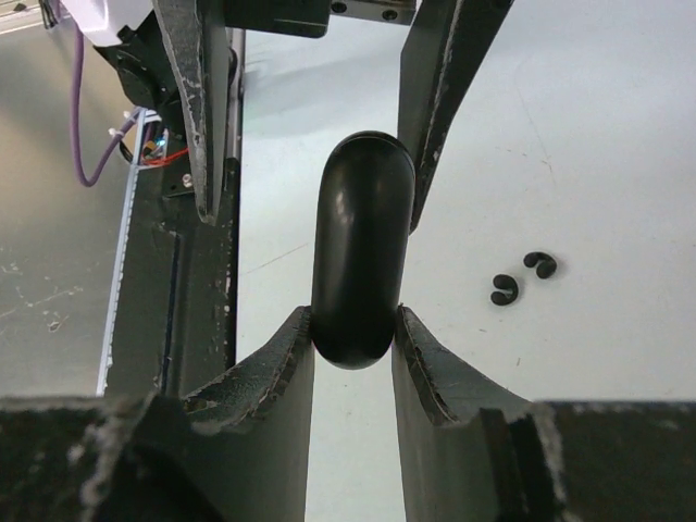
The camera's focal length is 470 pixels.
- Say the depth of the glossy black charging case located at (362, 240). Tell me briefly.
- The depth is 113 mm.
- Guess how far pixel (623, 170) is from the lens. Tell me briefly.
- 421 mm, roughly.
- Compute the norm of the vector from the table located at (654, 164) to the glossy black charging case located at (362, 240). Tell me briefly.
- Around 418 mm, point to point.
- From pixel (419, 427), how far is pixel (512, 260)? Tell me briefly.
- Best guess: 355 mm.
- Along the viewing direction, how far away is pixel (62, 62)? Tell me briefly.
- Around 655 mm.
- Please compute the straight-line distance between pixel (62, 62) and pixel (623, 170). Tell me briefly.
- Around 718 mm, point to point.
- Could you check if the table located at (654, 164) is closer to the camera than 300 mm? Reply YES or NO.
- NO
- How far away from the viewer does pixel (220, 139) sit? Tell me briefly.
- Close to 153 mm.
